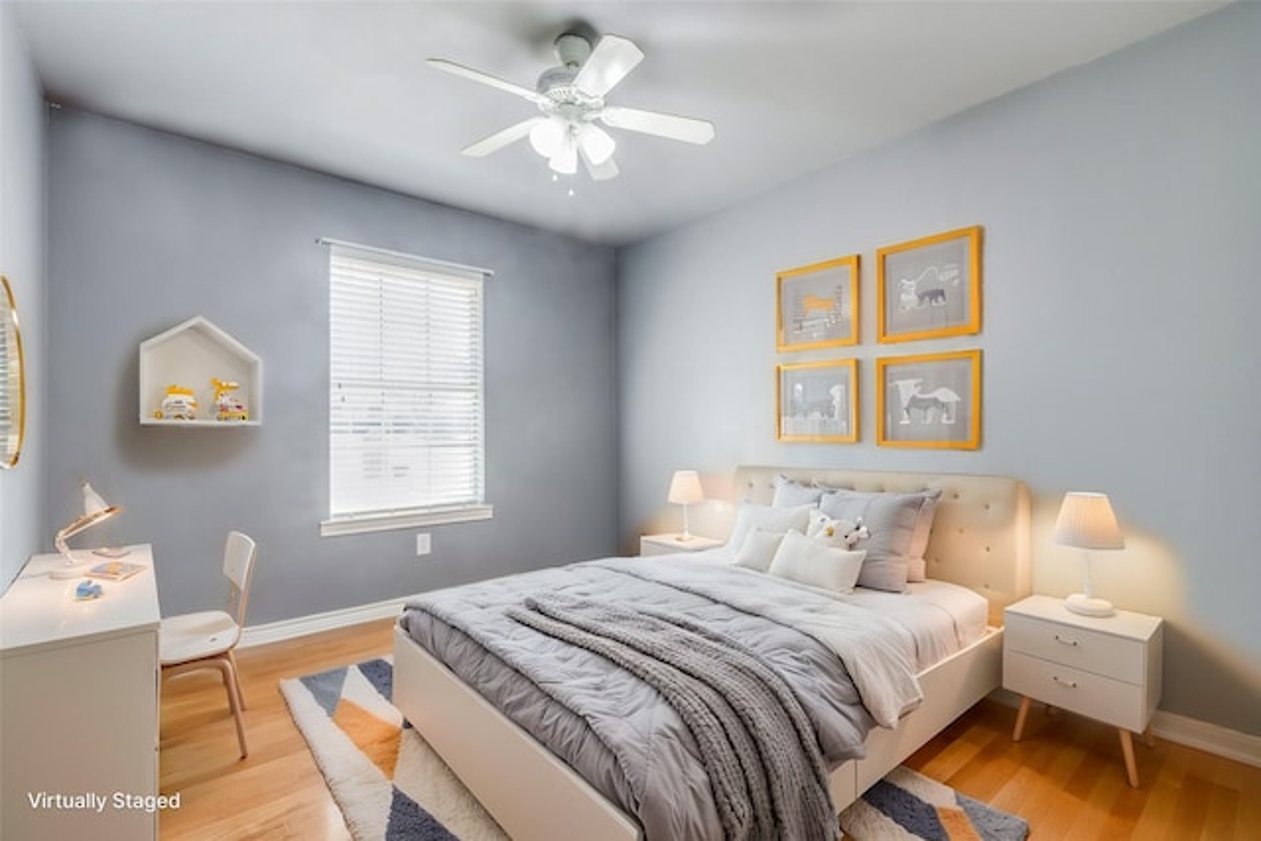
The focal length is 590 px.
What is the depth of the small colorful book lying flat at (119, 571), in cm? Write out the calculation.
Edges: (89, 570), (144, 570)
Physical span ≈ 20.1 cm
Apparent span = 144 - 89 = 55 px
Depth = focal length * physical span / apparent span = 590 * 20.1 / 55 = 215.6 cm
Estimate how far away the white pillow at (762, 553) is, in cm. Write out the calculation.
Edges: (768, 530), (751, 569)
Physical span ≈ 20.8 cm
Apparent span = sqrt((768 - 751)^2 + (569 - 530)^2) = 43 px
Depth = focal length * physical span / apparent span = 590 * 20.8 / 43 = 285.4 cm
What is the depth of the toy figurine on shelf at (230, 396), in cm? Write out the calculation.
Edges: (230, 380), (230, 421)
Physical span ≈ 21.7 cm
Apparent span = 421 - 380 = 41 px
Depth = focal length * physical span / apparent span = 590 * 21.7 / 41 = 312.3 cm
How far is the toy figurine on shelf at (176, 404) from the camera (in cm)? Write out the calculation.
Edges: (154, 412), (197, 412)
Physical span ≈ 21.7 cm
Apparent span = 197 - 154 = 43 px
Depth = focal length * physical span / apparent span = 590 * 21.7 / 43 = 297.7 cm
